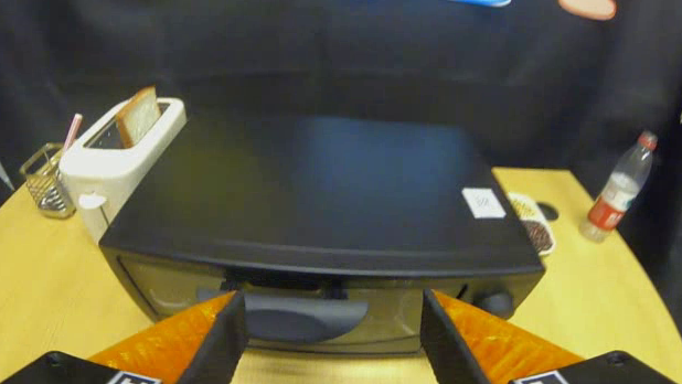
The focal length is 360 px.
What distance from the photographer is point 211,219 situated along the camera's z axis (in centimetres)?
23.5

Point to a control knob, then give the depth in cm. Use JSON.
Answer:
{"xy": [496, 299], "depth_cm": 22.2}

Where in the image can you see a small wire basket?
[45, 179]

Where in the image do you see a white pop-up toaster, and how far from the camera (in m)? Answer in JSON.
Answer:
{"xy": [117, 164], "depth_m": 0.300}

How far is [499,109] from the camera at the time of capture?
67.8cm

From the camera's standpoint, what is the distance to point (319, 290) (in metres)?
0.217

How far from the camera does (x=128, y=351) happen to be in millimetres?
90

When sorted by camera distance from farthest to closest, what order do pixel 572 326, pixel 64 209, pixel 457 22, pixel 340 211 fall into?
pixel 457 22, pixel 64 209, pixel 572 326, pixel 340 211

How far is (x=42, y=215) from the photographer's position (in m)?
0.454

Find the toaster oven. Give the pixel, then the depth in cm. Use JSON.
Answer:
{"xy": [321, 214], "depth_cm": 25.0}

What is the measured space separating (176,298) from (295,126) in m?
0.226

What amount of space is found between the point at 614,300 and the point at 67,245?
81.0cm

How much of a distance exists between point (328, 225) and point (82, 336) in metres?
0.345

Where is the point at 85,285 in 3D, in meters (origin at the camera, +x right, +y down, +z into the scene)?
(-0.331, 0.152, 0.360)

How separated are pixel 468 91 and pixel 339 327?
61.5cm

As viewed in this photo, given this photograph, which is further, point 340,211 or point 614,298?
point 614,298

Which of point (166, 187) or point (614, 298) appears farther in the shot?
point (614, 298)

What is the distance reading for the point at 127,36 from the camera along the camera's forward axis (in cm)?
55.5

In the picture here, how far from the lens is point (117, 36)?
55.2 centimetres

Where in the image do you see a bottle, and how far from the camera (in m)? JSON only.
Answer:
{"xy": [617, 189], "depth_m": 0.429}

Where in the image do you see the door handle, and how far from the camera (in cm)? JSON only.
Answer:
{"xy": [301, 319], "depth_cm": 19.2}

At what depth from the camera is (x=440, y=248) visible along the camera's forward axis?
0.228m

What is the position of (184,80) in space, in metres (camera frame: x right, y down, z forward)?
(-0.314, -0.248, 0.627)
